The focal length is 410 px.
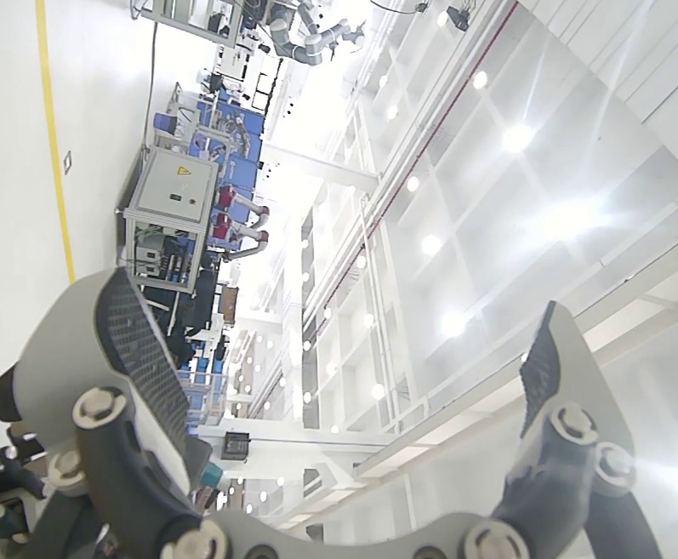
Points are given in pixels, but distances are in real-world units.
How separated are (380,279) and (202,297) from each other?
284.0 cm

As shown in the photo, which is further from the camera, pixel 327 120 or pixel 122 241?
pixel 327 120

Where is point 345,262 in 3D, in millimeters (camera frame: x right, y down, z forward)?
(124, -309, 7372)

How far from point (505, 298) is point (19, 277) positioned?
13.985 ft

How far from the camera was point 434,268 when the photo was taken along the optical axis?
566.4cm

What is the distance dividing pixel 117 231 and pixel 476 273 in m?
4.120

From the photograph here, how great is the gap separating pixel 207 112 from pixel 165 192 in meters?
2.308

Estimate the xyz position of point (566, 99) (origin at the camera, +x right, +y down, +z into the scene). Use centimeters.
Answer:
(224.2, -177.3, 385.1)

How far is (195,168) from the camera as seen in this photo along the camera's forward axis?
4811mm

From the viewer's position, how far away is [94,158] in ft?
10.267

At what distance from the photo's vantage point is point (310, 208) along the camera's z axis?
8243mm

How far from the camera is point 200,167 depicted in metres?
4.863

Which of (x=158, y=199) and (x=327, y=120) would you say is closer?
(x=158, y=199)

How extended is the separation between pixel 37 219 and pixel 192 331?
10.761ft

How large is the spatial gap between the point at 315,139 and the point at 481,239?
4260 millimetres

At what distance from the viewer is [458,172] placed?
558.4 cm

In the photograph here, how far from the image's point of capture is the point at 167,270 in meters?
4.843

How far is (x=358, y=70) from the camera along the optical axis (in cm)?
742.9

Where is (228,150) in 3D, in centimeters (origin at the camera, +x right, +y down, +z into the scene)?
(-162.5, -190.1, 602.8)

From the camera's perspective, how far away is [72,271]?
322.6cm
